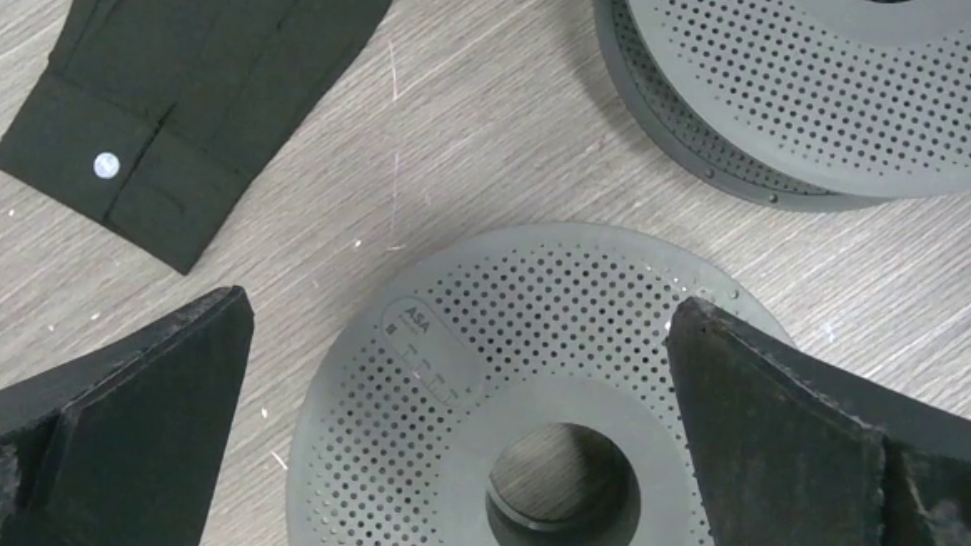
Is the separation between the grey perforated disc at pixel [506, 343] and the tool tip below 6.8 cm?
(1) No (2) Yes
1
